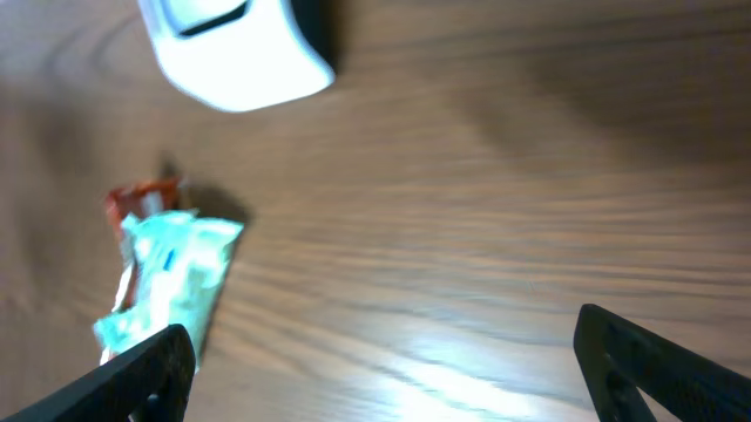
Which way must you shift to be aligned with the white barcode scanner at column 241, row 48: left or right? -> left
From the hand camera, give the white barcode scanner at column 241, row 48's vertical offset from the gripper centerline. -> 6.5 centimeters up
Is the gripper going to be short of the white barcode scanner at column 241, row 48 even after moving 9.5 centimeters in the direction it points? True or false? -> true
